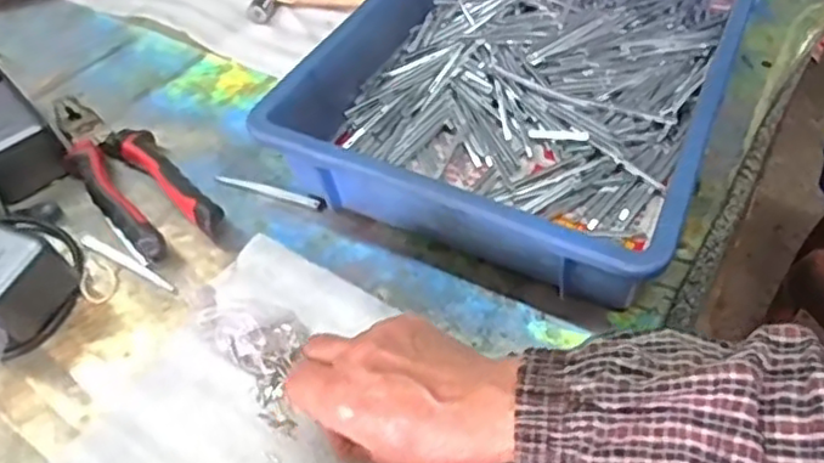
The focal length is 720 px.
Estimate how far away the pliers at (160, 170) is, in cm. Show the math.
Opposite edges: (54, 103), (223, 231)
True size across the line of sight ≈ 16.2 cm
Apparent size = sqrt((223 - 54)^2 + (231 - 103)^2) = 212 px
Distance from the camera = focal length * true size / apparent size = 720 * 16.2 / 212 = 55.0 cm
